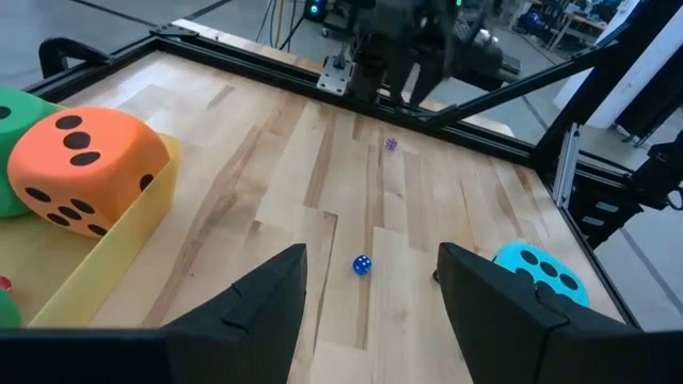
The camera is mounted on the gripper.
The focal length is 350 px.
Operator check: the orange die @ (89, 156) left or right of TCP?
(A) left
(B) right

(A) left

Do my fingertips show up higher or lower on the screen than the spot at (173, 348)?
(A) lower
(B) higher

(B) higher

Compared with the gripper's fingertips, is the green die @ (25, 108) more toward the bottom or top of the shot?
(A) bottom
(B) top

(B) top

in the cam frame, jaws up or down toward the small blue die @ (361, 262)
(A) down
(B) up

(A) down

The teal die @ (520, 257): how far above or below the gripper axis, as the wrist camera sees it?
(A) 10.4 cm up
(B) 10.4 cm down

(B) 10.4 cm down

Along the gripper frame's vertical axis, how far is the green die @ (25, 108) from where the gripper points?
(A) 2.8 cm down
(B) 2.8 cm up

(B) 2.8 cm up

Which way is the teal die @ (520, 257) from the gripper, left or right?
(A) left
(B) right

(B) right

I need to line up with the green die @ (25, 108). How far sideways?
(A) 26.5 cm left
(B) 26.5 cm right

(A) 26.5 cm left

